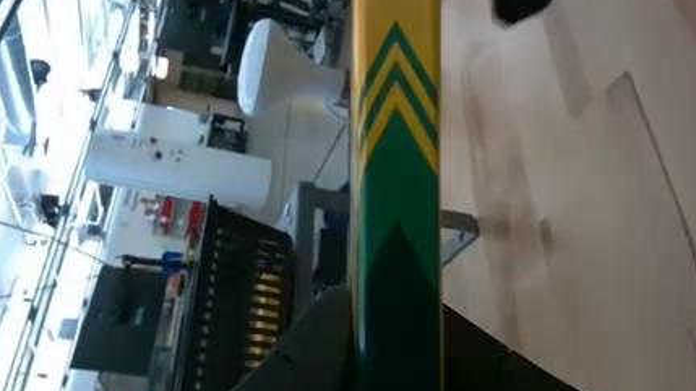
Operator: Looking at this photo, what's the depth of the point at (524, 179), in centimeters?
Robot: Around 34.7 cm
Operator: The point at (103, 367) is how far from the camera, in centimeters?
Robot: Around 294.7 cm
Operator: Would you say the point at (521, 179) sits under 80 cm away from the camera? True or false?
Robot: True
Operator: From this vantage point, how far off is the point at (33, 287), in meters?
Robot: Around 4.011 m
